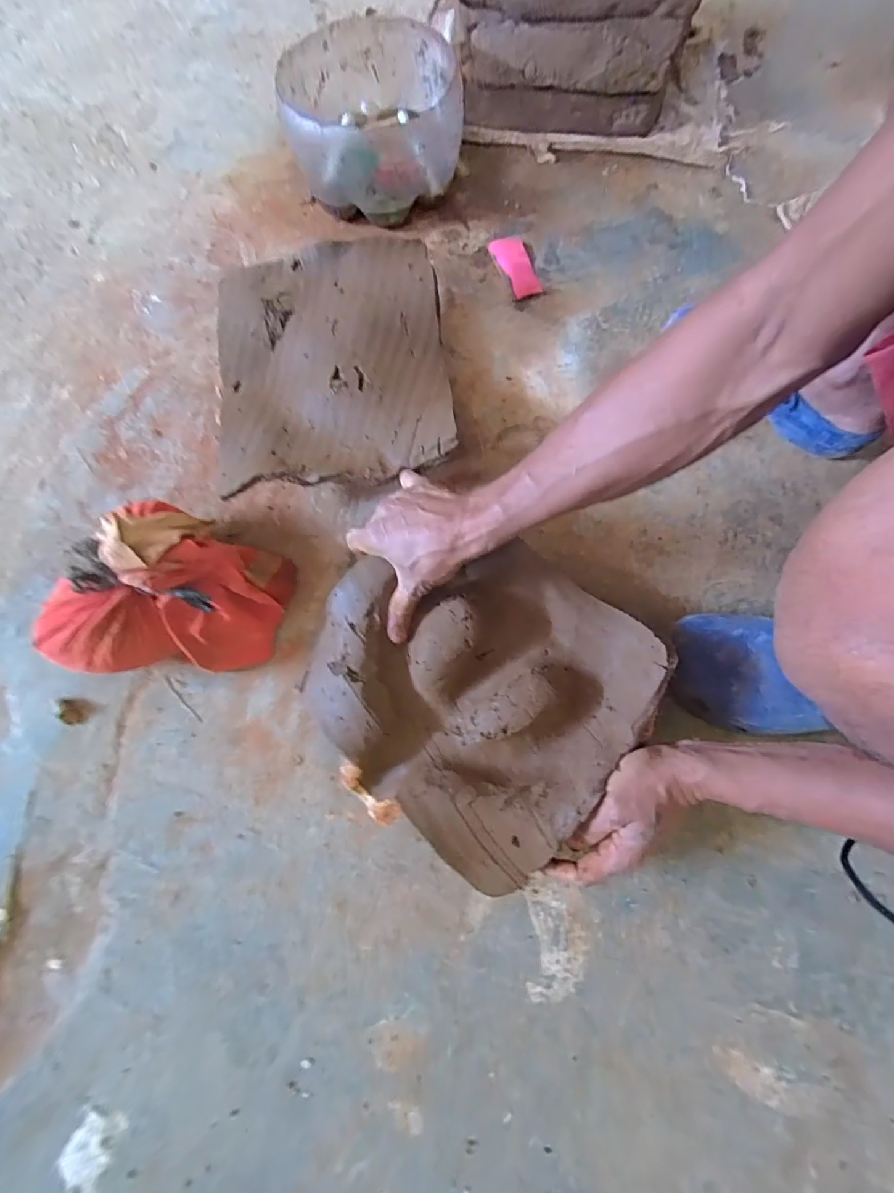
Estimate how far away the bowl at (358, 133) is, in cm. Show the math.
Endpoints: (372, 13), (372, 224)
Physical span ≈ 29.6 cm
Span in pixels = 224 - 13 = 211 px
Focal length ≈ 480 px
Distance from the camera = focal length × physical span / span in pixels = 480 × 29.6 / 211 = 67.3 cm
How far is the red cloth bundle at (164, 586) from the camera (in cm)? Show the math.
Endpoints: (47, 598), (293, 596)
Physical span ≈ 24.1 cm
Span in pixels = √((293 - 47)² + (598 - 596)²) = 246 px
Distance from the camera = focal length × physical span / span in pixels = 480 × 24.1 / 246 = 47.0 cm
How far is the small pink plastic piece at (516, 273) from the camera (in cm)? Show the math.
Endpoints: (501, 238), (531, 298)
Physical span ≈ 9.2 cm
Span in pixels = √((531 - 501)² + (298 - 238)²) = 67 px
Distance from the camera = focal length × physical span / span in pixels = 480 × 9.2 / 67 = 65.9 cm
